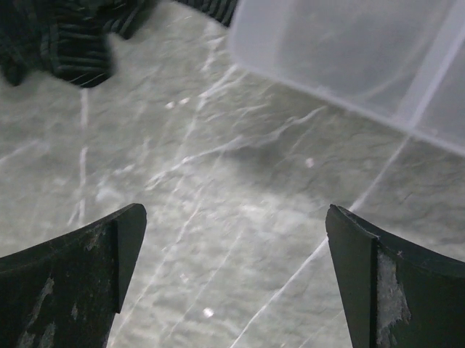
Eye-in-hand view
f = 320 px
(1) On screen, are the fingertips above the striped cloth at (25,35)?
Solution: No.
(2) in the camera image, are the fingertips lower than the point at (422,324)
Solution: No.
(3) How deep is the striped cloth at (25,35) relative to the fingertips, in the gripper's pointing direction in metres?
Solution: To be level with the striped cloth at (25,35), the gripper must still advance 0.094 m.
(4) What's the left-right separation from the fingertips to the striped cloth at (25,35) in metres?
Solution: The lateral shift required before the jaws line up with the striped cloth at (25,35) is 0.123 m to the left.
